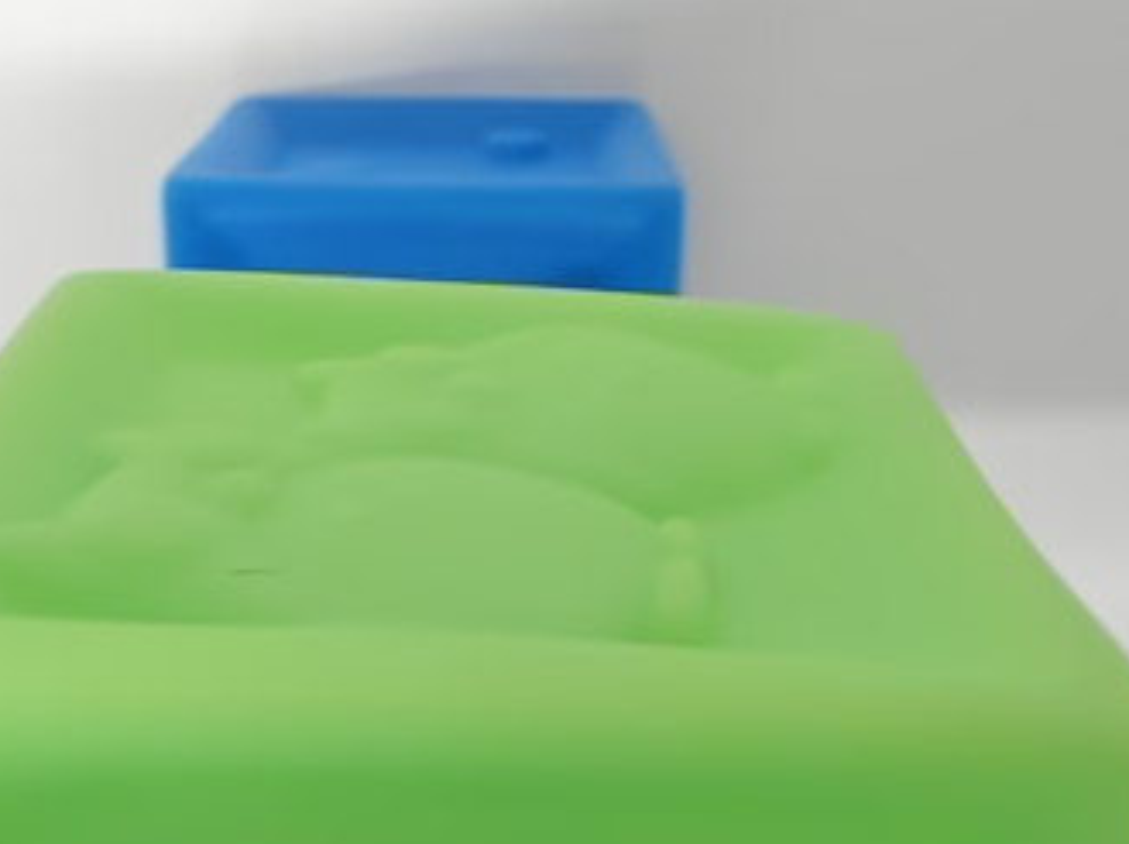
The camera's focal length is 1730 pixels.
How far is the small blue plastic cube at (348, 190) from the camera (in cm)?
17.1
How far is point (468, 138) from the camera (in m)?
0.211
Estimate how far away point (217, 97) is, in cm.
22.5
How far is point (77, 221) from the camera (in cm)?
23.0
